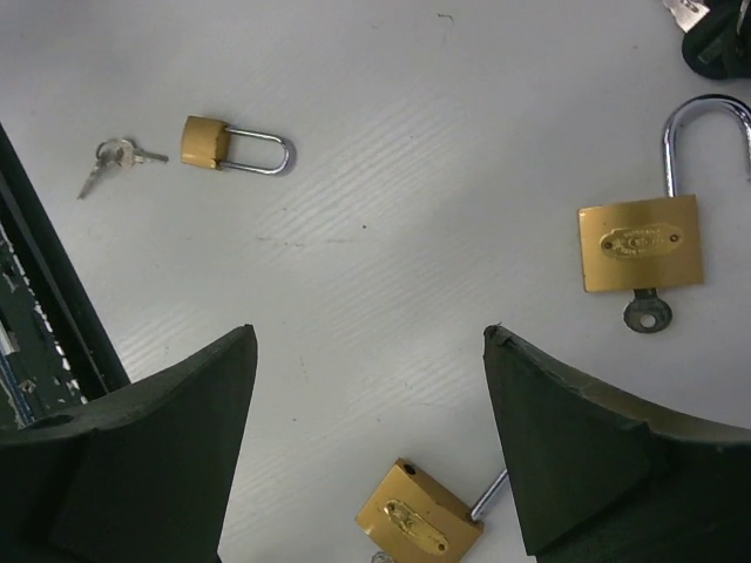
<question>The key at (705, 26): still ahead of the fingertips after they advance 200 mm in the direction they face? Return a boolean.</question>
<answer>False</answer>
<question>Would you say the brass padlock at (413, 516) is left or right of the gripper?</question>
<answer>Right.</answer>
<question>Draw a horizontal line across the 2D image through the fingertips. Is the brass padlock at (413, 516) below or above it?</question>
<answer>Below.</answer>
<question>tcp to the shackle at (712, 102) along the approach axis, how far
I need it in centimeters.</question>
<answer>10.6 cm.</answer>
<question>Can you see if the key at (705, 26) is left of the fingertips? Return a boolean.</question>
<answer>False</answer>
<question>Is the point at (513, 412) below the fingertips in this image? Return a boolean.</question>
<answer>True.</answer>
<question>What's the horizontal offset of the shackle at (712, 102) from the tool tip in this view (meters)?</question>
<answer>Right by 0.151 m.</answer>
